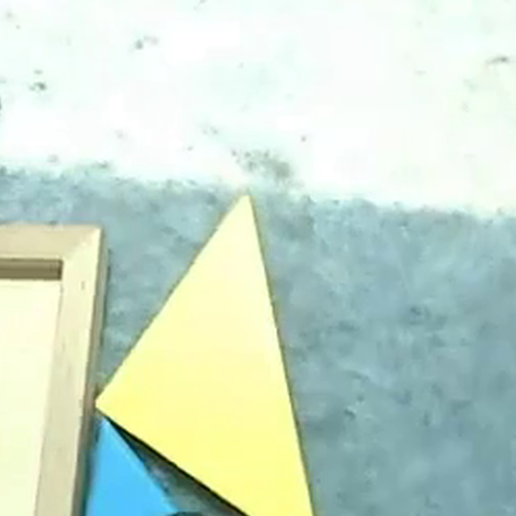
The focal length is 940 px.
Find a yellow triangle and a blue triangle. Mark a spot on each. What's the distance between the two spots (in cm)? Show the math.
Yellow triangle: at (198, 388), depth: about 23.2 cm
Blue triangle: at (125, 498), depth: about 22.9 cm
Gap across the image: about 3.2 cm
Depth gap = 23.2 - 22.9 = 0.3 cm
Straight-line distance = sqrt(gap across the image^2 + depth gap^2) = sqrt(3.2^2 + 0.3^2) = 3.2 cm
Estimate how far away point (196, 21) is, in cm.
27.0
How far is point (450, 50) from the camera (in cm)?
25.9
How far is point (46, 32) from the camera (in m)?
0.274
